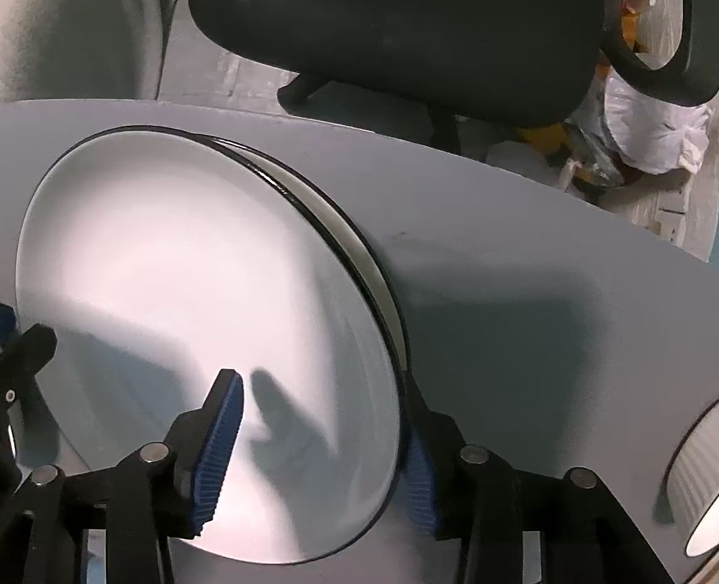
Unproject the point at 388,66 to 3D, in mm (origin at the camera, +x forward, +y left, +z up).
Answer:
(333, -34, 223)

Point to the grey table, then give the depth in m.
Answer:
(549, 269), 0.144 m

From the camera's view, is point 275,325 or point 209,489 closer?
point 209,489

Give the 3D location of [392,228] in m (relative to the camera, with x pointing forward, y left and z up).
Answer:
(0.142, -0.013, 0.024)

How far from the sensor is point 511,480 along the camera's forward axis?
0.219 feet

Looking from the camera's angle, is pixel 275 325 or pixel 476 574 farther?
pixel 275 325

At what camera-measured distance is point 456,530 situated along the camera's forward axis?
0.212 ft

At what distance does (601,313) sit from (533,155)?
61.6 centimetres

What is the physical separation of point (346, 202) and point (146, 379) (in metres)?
0.116

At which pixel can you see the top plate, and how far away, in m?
(208, 331), 0.141 m

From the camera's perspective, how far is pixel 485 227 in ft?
0.461

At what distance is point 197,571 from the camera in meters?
0.217

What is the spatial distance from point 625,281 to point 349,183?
0.130 meters

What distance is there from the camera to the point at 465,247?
0.143m

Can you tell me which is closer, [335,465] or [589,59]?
[335,465]

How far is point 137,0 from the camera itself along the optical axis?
0.561m

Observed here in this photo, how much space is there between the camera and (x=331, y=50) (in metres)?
0.330

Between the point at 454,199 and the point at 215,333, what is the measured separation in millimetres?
105

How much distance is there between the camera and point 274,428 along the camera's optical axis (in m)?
0.144
